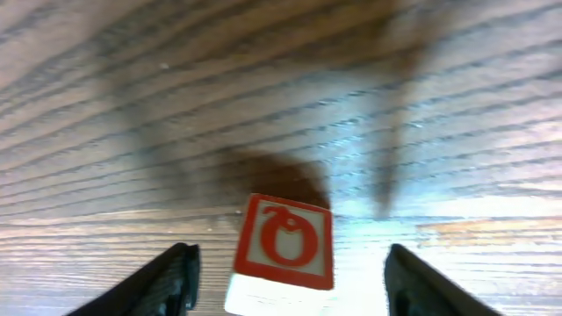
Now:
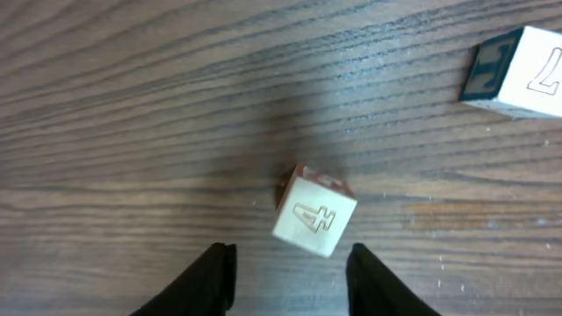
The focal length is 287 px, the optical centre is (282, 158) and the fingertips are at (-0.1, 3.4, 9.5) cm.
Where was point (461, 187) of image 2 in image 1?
[523, 203]
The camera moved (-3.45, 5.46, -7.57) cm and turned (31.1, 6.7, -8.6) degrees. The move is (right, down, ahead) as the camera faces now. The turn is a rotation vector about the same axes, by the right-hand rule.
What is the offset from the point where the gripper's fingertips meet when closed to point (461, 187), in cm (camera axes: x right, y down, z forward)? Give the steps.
Same point in image 1: (523, 203)
Lens distortion: small
Without the rotation = (523, 203) rotated by (-31.1, -6.7, 8.6) degrees = (510, 429)
Parallax in y = 429 - 187 = 242 px
Pixels from centre = 429 - 158 = 271 px
Depth = (focal length * move down - pixels from centre * move ahead) / parallax = (287 * 5.46 - 271 * (-7.57)) / 242 = (1567.02 - (-2051.47)) / 242 = 3618.49 / 242 = 15.0 cm
Right of the camera = (x - centre x) * depth / focal length = (461 - 282) * 15.0 / 287 = 9.4 cm
Down from the camera = (y - centre y) * depth / focal length = (187 - 158) * 15.0 / 287 = 1.5 cm
From the fingertips = (right, down, depth) - fingertips = (9.4, 1.5, 15.0) - (-0.1, 3.4, 9.5) = (9.5, -1.9, 5.5) cm
If I closed now, would that point be between the fingertips? no
